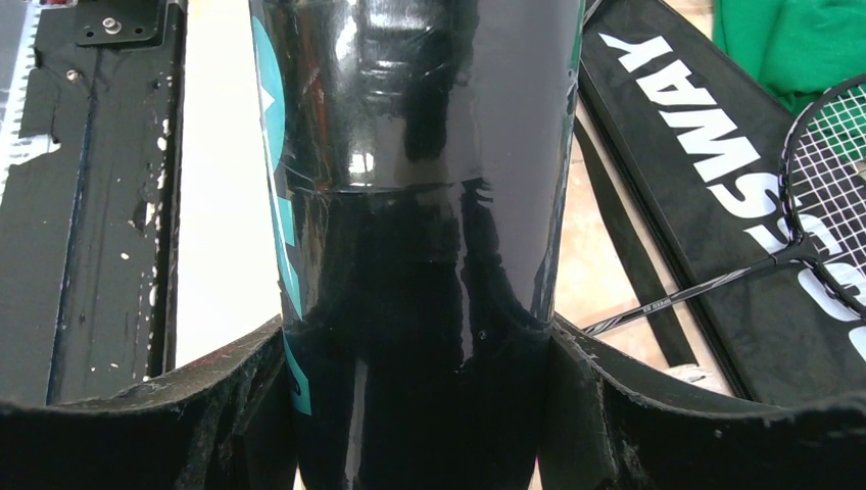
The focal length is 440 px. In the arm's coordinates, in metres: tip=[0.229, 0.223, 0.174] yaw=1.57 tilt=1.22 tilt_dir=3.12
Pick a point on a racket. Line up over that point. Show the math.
Racket: pixel (822, 173)
Where the gripper would land: (421, 308)
Gap right in the picture ≈ 0.298 m
Gap up in the picture ≈ 0.130 m
Picture right, in the arm's axes = (cos(yaw), sin(yaw)) = (cos(1.57), sin(1.57)) = (0.001, 1.000)
Picture up, in the arm's axes = (-sin(yaw), cos(yaw)) = (-1.000, 0.001)
Move = gap right × picture right + gap up × picture up = 0.298 × (0.001, 1.000) + 0.130 × (-1.000, 0.001) = (-0.130, 0.298) m
Goal = tip + move = (0.229, 0.223) + (-0.130, 0.298) = (0.099, 0.521) m
Length of the move = √((-0.130)² + 0.298²) = 0.325 m
Lined up already (within 0.02 m)? 0.325 ≥ 0.02, so no
